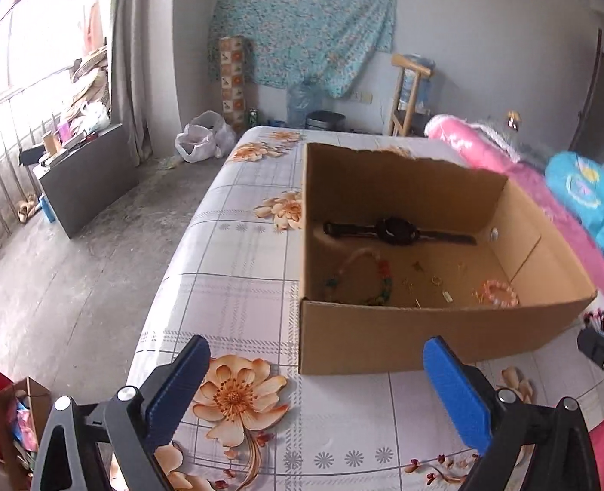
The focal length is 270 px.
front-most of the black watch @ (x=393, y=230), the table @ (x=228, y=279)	table
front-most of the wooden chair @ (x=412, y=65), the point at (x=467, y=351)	point at (x=467, y=351)
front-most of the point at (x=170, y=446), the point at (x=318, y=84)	point at (x=170, y=446)
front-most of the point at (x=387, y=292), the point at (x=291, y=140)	point at (x=387, y=292)
